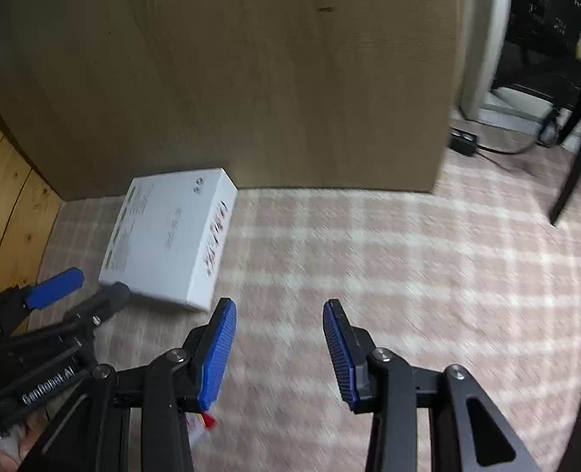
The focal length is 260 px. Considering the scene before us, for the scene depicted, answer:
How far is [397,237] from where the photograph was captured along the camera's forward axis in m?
0.210

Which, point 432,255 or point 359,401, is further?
point 432,255

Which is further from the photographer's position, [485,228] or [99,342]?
[99,342]

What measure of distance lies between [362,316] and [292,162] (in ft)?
0.461

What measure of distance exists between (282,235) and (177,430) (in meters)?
0.195

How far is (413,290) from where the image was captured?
7.45 inches

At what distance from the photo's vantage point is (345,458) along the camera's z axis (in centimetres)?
14.5

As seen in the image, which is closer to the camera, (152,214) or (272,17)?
(272,17)

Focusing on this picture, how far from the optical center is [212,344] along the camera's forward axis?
84 millimetres

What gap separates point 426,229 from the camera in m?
0.206

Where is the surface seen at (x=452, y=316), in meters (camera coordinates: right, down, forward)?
(0.129, 0.063, 0.172)

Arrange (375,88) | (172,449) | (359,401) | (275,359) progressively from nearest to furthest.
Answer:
(172,449) < (359,401) < (375,88) < (275,359)

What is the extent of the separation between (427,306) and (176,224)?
22.3cm

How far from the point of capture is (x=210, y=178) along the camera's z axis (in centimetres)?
23.2

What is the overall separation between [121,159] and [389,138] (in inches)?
10.90

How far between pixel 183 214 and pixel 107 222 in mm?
176

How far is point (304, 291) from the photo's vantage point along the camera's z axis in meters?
0.209

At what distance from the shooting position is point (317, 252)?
0.723 feet

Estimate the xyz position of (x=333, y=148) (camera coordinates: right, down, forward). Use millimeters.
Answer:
(35, -70, 202)

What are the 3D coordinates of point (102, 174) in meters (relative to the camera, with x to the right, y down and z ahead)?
(-0.246, -0.081, 0.276)

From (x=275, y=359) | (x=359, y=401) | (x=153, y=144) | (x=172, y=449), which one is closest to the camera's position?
(x=172, y=449)

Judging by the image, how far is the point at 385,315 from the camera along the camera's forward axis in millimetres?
187

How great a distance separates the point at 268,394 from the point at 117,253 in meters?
0.196
